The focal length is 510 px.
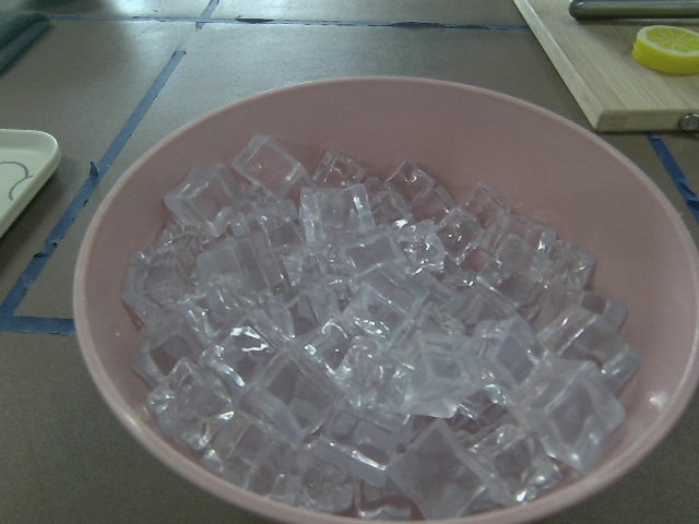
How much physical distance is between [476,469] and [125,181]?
0.16 metres

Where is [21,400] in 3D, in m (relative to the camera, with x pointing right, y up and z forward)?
(-0.152, -0.062, 0.233)

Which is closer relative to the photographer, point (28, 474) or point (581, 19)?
point (28, 474)

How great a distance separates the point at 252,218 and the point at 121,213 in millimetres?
53

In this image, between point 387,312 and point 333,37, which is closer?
point 387,312

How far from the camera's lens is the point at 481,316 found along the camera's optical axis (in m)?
0.20

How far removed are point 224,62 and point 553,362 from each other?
0.41 m

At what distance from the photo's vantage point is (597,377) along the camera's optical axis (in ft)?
0.51

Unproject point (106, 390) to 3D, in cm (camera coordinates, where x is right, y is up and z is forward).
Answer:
(-6.2, -3.2, 13.0)

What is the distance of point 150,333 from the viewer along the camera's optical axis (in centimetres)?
17.2

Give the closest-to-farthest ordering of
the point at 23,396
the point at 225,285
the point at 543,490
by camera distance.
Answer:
the point at 543,490
the point at 225,285
the point at 23,396

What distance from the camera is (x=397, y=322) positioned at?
0.19 meters

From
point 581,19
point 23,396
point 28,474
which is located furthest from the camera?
point 581,19

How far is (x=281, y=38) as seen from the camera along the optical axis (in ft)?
1.64

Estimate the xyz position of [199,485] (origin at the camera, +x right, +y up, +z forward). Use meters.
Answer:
(-0.034, -0.050, 0.116)

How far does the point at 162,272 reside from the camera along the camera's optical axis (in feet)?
0.61

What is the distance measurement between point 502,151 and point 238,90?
27.1cm

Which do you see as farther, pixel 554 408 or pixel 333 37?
pixel 333 37

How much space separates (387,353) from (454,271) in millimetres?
72

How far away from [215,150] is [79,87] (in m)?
0.29

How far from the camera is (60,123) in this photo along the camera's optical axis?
0.40m

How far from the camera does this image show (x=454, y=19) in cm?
53.0

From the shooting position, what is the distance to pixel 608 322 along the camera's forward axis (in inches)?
7.08
